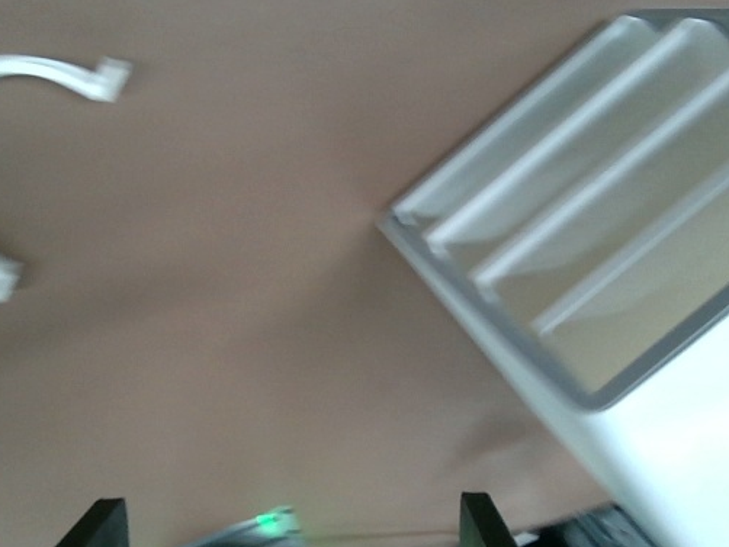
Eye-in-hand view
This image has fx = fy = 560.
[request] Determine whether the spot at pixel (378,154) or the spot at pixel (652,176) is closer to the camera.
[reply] The spot at pixel (652,176)
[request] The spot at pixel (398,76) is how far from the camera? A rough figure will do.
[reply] About 18 inches
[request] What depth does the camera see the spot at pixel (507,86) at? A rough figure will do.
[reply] About 19 inches
